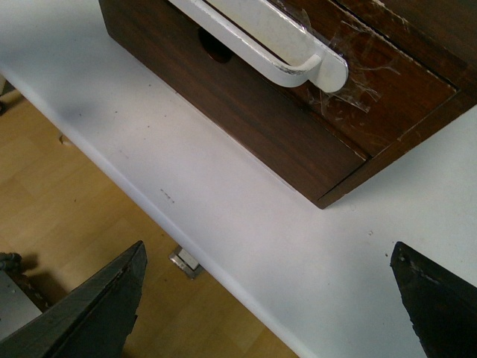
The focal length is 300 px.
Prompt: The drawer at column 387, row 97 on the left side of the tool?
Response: No.

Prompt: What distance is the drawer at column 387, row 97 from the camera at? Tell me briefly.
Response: Approximately 190 mm.

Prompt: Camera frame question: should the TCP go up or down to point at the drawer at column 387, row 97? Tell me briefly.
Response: Up, as the camera sees it.

